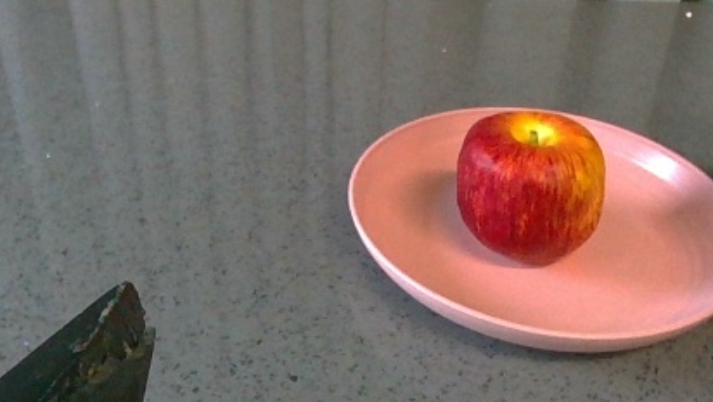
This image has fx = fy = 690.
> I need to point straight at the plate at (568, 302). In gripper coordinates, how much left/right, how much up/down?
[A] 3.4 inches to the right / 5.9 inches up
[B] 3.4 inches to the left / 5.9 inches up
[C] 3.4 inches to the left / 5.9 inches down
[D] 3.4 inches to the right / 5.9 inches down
D
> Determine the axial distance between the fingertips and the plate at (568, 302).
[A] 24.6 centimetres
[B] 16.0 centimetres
B
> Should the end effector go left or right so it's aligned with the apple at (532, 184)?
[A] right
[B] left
A
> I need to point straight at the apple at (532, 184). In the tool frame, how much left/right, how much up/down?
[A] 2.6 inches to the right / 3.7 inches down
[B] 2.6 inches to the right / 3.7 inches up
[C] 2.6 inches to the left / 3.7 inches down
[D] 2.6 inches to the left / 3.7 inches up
A
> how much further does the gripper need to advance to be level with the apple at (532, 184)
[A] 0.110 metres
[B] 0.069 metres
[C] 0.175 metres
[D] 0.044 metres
C
